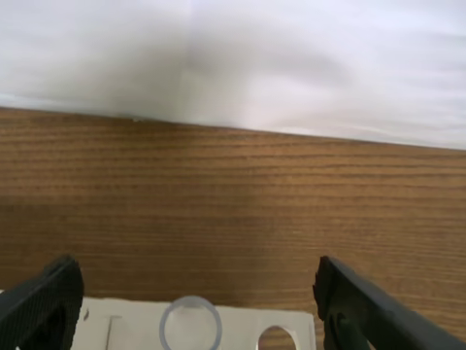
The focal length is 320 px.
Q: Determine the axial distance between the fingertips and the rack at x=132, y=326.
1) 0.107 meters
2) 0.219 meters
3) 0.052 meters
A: 3
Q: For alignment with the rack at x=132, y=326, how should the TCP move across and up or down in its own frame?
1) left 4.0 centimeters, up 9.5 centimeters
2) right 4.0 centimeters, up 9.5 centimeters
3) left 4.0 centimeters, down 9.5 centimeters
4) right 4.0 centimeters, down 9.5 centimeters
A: 3
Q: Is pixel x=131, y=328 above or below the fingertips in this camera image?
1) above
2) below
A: 2
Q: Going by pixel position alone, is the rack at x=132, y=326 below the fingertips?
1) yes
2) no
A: 1
